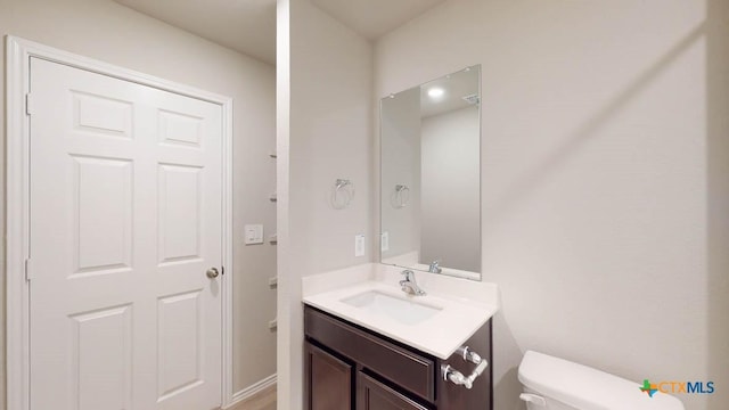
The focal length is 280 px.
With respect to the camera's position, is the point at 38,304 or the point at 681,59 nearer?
the point at 681,59

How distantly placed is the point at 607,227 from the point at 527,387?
0.68 m

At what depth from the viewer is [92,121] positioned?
1.47 meters

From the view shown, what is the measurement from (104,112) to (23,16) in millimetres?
462

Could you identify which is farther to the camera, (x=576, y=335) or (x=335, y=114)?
(x=335, y=114)

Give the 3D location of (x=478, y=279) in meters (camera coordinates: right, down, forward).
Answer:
(0.58, 0.38, 1.40)

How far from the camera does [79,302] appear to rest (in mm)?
1429

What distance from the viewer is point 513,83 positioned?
4.27ft

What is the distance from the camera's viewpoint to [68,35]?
1393 mm

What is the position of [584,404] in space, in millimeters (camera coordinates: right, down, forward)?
(699, 634, 875)

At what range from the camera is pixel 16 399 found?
4.09 ft

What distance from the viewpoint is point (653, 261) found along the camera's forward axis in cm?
98

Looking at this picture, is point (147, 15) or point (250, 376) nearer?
point (147, 15)

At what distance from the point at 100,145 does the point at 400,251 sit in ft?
5.87

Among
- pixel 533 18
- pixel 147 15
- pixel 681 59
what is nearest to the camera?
pixel 681 59

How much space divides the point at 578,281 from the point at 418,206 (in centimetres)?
86

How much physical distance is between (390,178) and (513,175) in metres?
0.75

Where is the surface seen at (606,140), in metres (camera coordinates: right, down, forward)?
(0.94, -0.25, 1.07)

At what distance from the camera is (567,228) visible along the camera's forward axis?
3.79ft

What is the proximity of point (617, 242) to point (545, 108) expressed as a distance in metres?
0.61

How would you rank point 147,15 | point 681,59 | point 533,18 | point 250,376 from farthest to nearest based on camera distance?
1. point 250,376
2. point 147,15
3. point 533,18
4. point 681,59

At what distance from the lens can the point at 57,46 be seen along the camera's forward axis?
1.36 meters

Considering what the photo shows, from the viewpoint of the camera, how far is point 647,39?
3.27 ft
